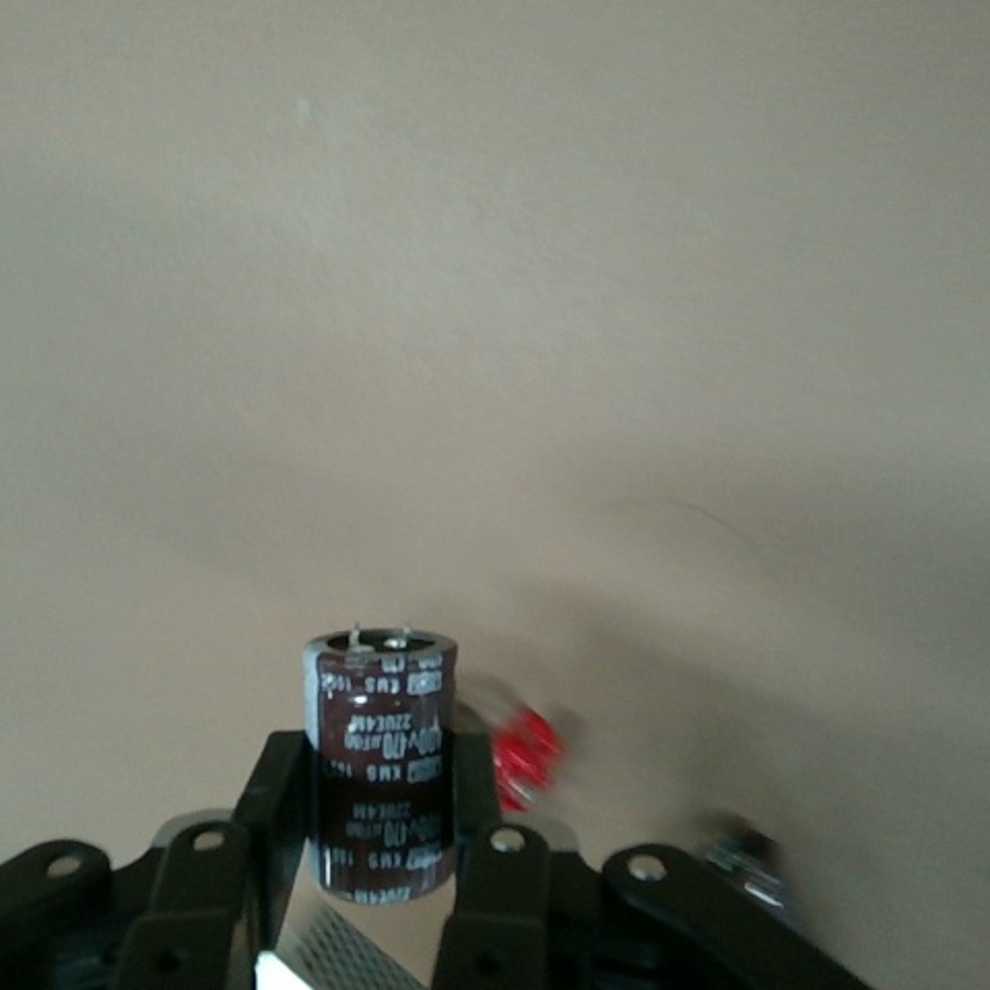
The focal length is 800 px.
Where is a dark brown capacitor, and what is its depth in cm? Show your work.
Location: (380, 714)
Endpoints: (380, 630), (380, 904)
Span in the image = 904 − 630 = 274 px
Real span ≈ 5.0 cm
Depth = focal length × real span ÷ span in the image = 800 × 5.0 ÷ 274 = 14.6 cm
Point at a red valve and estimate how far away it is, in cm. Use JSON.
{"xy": [526, 753], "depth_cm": 26.3}
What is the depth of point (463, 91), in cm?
27.6
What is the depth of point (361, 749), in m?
0.14
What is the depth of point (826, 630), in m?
0.27
